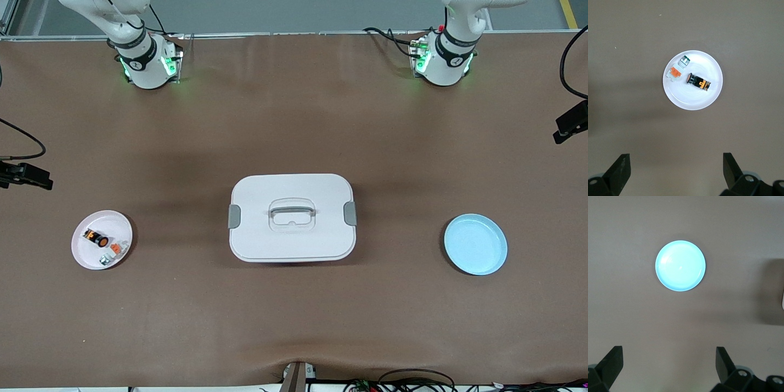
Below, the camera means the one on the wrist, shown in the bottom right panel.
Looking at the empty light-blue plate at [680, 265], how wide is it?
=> 7.5 in.
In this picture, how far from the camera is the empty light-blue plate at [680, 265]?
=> 23.7 in.
